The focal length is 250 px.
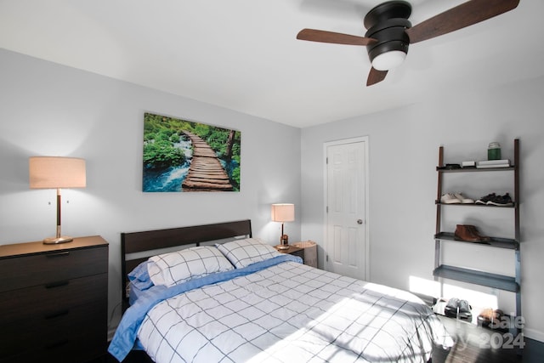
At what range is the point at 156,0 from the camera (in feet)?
4.76

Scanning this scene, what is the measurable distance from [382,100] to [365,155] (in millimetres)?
829

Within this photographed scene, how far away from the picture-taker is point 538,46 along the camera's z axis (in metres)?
1.92

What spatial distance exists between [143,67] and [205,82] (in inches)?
22.2

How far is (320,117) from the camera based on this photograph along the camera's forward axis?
3824mm

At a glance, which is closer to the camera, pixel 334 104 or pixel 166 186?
pixel 166 186

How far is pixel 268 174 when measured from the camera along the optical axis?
3.88 meters

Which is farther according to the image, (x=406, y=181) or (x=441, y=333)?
(x=406, y=181)

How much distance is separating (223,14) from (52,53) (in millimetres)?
1540

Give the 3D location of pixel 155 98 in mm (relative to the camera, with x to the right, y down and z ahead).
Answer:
(-1279, -911, 2721)

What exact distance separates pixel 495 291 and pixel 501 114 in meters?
1.86

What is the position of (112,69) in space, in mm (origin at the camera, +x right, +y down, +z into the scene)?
(-1458, -1027, 2275)

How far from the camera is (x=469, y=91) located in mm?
2801

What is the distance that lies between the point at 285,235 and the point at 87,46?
3.14 metres

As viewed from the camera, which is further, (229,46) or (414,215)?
(414,215)

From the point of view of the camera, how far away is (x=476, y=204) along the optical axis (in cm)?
251

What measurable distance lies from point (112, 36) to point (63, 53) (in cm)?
60

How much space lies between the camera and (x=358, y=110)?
3498mm

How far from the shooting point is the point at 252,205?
12.0ft

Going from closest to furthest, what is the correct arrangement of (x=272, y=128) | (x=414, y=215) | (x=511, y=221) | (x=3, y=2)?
1. (x=3, y=2)
2. (x=511, y=221)
3. (x=414, y=215)
4. (x=272, y=128)

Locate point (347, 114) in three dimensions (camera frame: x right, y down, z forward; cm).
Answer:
(111, -99, 366)

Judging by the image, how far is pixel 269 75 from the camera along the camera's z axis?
7.88 ft

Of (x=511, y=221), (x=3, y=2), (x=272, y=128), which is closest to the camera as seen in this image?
(x=3, y=2)
